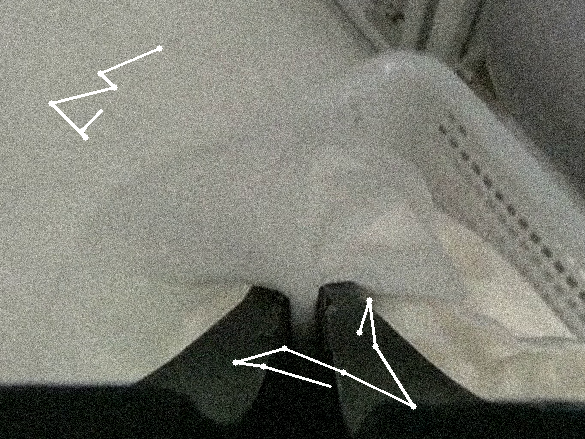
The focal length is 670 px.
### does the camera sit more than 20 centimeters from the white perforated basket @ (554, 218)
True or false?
true

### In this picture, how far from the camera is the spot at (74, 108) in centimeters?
Approximately 50.8 centimeters.

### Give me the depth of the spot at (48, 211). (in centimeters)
48.7 centimeters or so.

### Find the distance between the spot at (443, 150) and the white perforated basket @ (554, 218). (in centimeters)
My estimate is 8.7 centimeters.

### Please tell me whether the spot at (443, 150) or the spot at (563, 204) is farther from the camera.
Probably the spot at (443, 150).

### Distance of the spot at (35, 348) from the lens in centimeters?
Looks like 46.1 centimeters.

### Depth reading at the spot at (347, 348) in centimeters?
The depth is 9.1 centimeters.

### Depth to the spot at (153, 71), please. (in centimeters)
51.4 centimeters from the camera.

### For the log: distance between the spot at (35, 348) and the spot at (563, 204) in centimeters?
Roughly 34.6 centimeters in a straight line.

